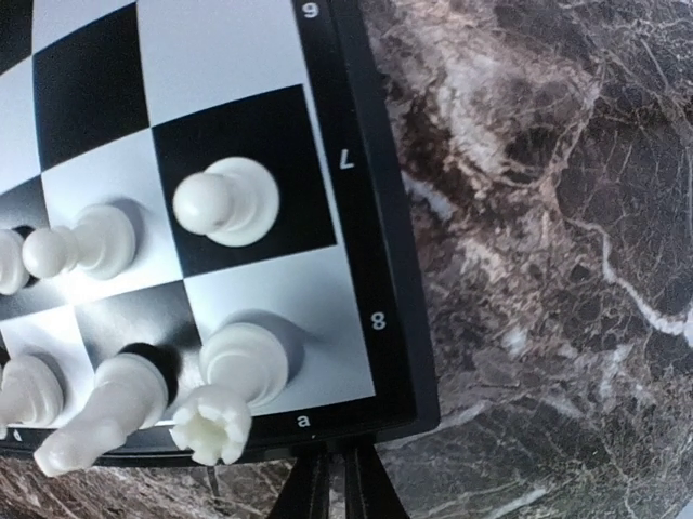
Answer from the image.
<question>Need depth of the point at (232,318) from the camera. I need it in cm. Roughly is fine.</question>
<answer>The camera is 8 cm from the point at (232,318).</answer>
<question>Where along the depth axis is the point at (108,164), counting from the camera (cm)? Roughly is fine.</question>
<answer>About 7 cm from the camera.</answer>
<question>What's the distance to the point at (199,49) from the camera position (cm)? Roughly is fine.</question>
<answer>Estimated at 7 cm.</answer>
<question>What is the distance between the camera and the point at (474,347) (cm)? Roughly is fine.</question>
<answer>Estimated at 9 cm.</answer>
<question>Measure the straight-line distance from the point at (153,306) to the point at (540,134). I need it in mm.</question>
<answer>Looks like 102 mm.</answer>
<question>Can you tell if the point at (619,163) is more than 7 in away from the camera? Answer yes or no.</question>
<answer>No.</answer>
